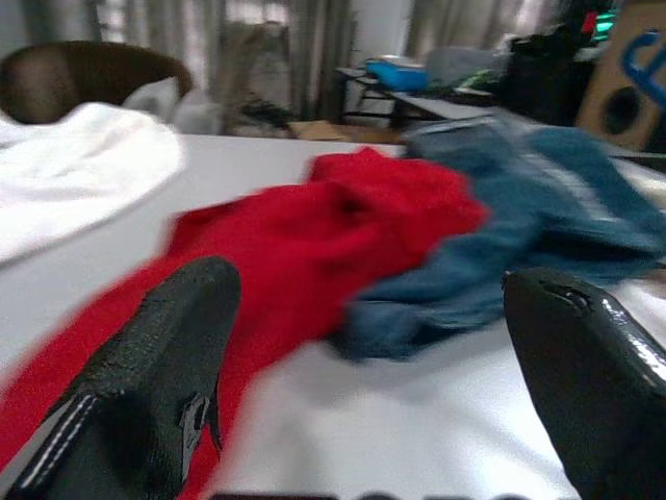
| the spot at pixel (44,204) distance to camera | 15.0in |
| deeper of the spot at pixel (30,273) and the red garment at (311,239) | The spot at pixel (30,273) |
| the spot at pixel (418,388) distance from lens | 9.7in |
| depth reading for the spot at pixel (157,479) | 2.6in |
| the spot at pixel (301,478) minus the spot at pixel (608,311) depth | 4.8in |
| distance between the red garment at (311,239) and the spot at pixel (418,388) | 4.2in |
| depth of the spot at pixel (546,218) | 13.5in |
